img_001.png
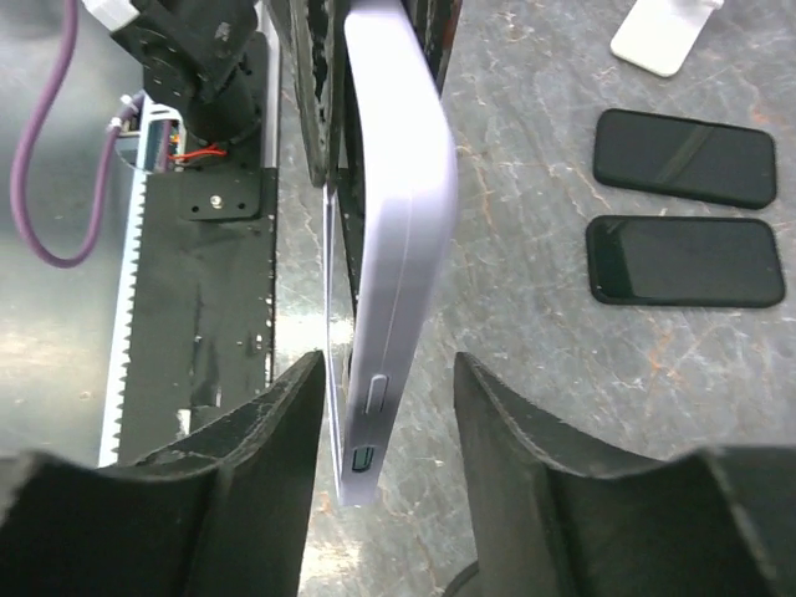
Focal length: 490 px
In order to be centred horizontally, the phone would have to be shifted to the left.
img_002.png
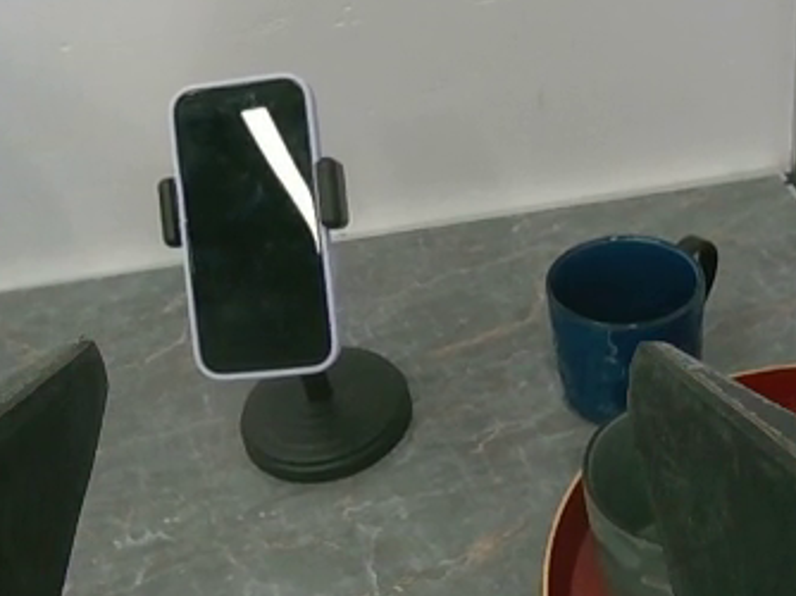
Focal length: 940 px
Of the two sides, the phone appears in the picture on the left.
